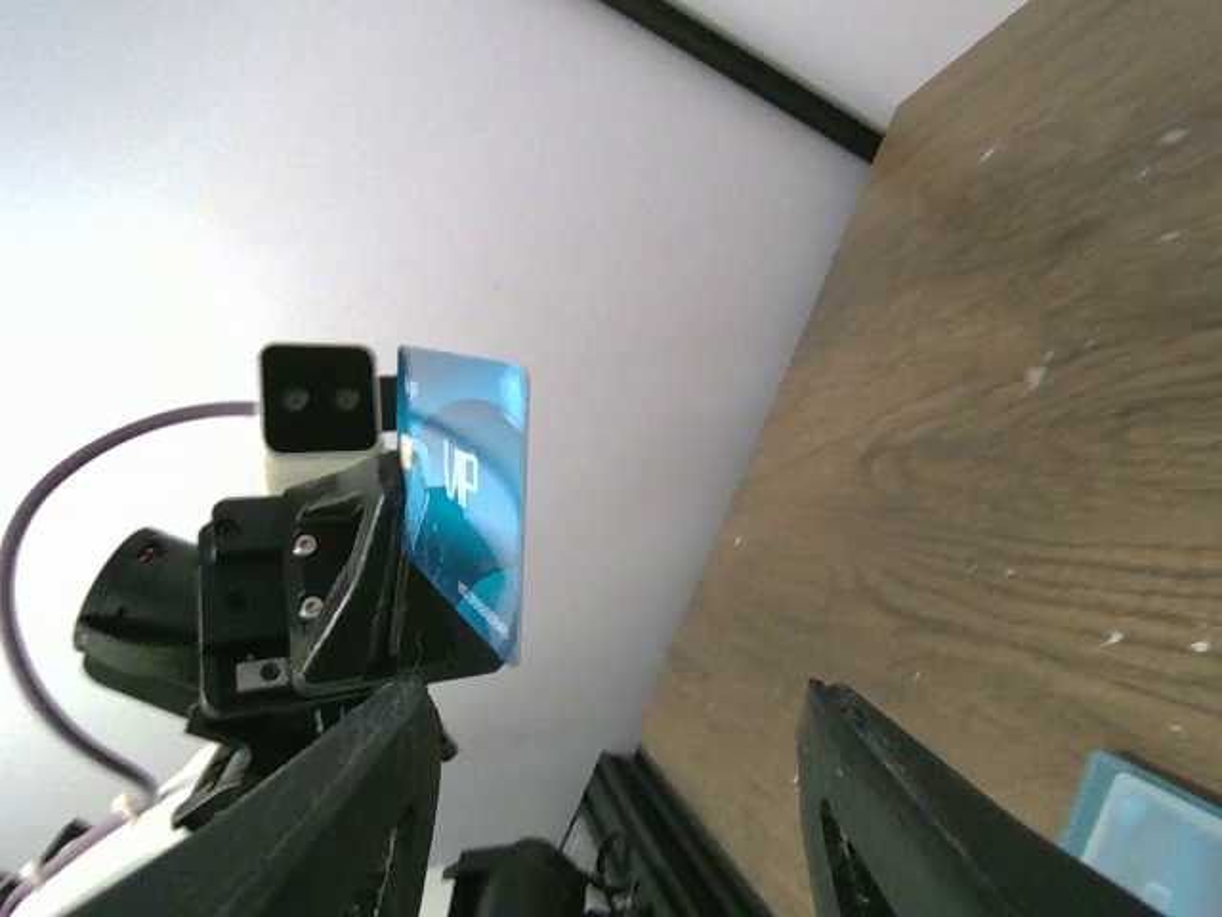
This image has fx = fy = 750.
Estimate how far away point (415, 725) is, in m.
0.087
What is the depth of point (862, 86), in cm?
78.7
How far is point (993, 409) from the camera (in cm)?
42.6
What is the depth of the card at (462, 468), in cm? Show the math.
True size: about 5.4 cm
Endpoints: (462, 356), (462, 616)
Size in the image = 616 - 356 = 260 px
Distance from the camera = focal length * true size / size in the image = 750 * 5.4 / 260 = 15.6 cm
